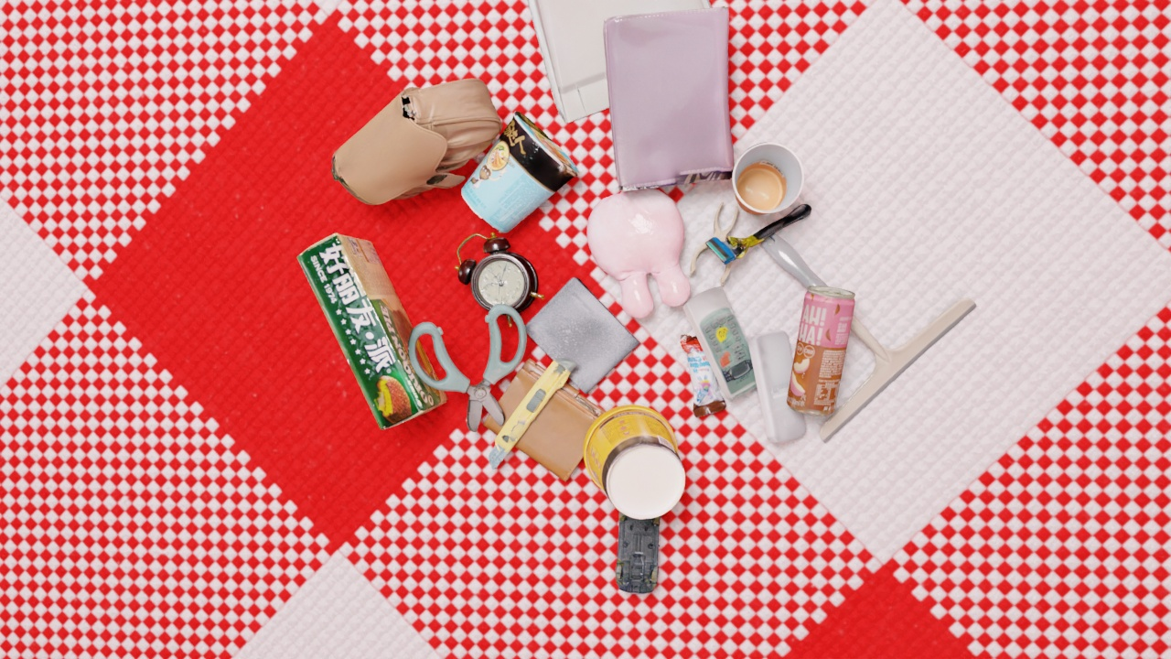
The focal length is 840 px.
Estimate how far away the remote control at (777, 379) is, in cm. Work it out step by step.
Edge pixels: (768, 332), (787, 442)
Physical span across the line of sight: about 13.6 cm
Span in pixels = sqrt((787 - 768)^2 + (442 - 332)^2) = 112 px
Depth = focal length * physical span / span in pixels = 840 * 13.6 / 112 = 102.0 cm
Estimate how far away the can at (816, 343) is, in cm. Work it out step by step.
Edge pixels: (831, 286), (809, 414)
Physical span across the line of sight: about 15.2 cm
Span in pixels = sqrt((831 - 809)^2 + (414 - 286)^2) = 130 px
Depth = focal length * physical span / span in pixels = 840 * 15.2 / 130 = 98.2 cm
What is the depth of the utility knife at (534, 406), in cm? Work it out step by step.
Edge pixels: (569, 361), (489, 462)
Physical span across the line of sight: about 16.2 cm
Span in pixels = sqrt((569 - 489)^2 + (462 - 361)^2) = 129 px
Depth = focal length * physical span / span in pixels = 840 * 16.2 / 129 = 105.5 cm
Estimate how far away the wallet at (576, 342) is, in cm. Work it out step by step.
Edge pixels: (547, 302), (612, 369)
Physical span across the line of sight: about 11.9 cm
Span in pixels = sqrt((612 - 547)^2 + (369 - 302)^2) = 93 px
Depth = focal length * physical span / span in pixels = 840 * 11.9 / 93 = 107.5 cm
